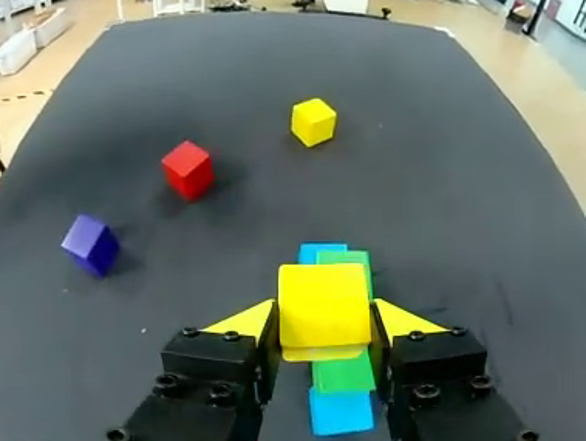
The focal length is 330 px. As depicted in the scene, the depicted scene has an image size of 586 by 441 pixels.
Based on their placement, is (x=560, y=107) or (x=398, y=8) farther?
(x=398, y=8)

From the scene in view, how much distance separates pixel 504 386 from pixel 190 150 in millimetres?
302

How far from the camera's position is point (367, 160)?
0.30 m

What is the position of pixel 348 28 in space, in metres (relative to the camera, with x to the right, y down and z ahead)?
(0.086, -0.319, 0.473)

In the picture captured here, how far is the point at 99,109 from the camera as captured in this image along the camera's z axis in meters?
0.33

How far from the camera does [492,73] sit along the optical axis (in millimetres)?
1985

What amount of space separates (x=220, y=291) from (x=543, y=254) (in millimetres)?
281

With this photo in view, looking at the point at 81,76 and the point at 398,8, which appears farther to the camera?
the point at 398,8

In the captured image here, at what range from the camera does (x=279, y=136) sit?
309mm

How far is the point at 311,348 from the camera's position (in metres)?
0.10

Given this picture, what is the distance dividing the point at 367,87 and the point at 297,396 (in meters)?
0.34

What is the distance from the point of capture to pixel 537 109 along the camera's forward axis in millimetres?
1769

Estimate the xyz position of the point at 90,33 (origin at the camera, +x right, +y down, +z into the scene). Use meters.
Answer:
(-1.971, -1.633, 2.246)

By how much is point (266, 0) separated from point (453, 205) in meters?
3.02

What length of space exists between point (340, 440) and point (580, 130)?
271.4 cm

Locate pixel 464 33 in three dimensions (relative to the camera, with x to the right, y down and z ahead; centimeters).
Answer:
(160.1, -177.4, 242.7)

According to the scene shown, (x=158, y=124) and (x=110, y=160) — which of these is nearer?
(x=110, y=160)

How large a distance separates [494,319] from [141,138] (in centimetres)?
35.8

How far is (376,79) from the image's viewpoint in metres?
0.38

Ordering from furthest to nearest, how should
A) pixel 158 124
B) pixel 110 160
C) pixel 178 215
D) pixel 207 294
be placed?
pixel 158 124 → pixel 110 160 → pixel 178 215 → pixel 207 294

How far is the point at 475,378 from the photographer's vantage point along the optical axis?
0.207ft

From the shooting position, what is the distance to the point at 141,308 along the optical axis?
0.21 meters

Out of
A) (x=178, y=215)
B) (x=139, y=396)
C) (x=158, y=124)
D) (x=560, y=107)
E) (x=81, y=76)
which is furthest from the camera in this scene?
(x=560, y=107)
